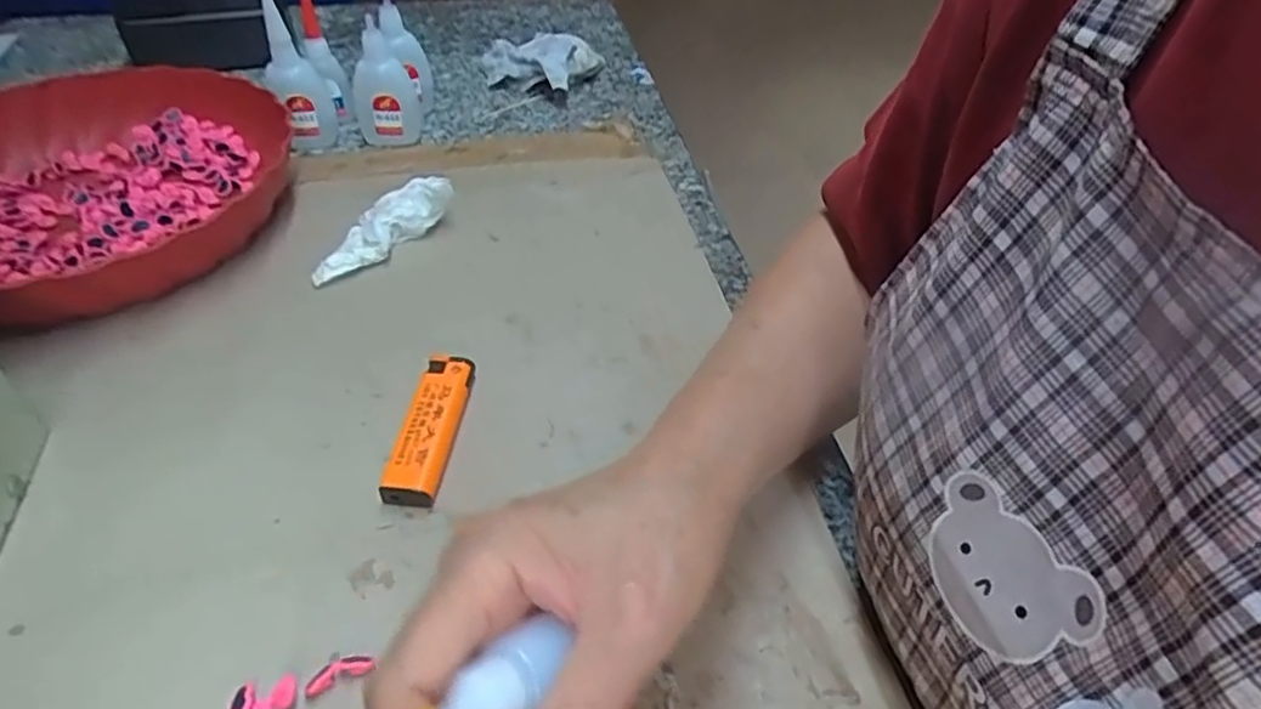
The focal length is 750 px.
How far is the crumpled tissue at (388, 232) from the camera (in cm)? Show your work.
Edge pixels: (311, 276), (452, 185)
True size ≈ 9.9 cm
Size in pixels = √((452 − 311)² + (276 − 185)²) = 168 px
Distance = focal length × true size / size in pixels = 750 × 9.9 / 168 = 44.2 cm
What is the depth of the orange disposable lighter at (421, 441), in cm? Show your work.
Edge pixels: (453, 356), (401, 506)
True size ≈ 7.4 cm
Size in pixels = √((453 − 401)² + (506 − 356)²) = 159 px
Distance = focal length × true size / size in pixels = 750 × 7.4 / 159 = 34.9 cm
